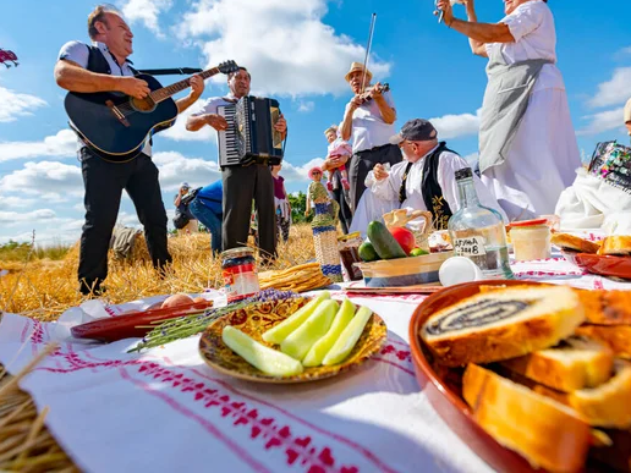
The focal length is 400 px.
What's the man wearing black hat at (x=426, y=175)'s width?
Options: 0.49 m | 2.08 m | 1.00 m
0.49 m
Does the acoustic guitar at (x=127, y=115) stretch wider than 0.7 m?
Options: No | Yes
No
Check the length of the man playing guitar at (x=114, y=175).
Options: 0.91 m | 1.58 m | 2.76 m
1.58 m
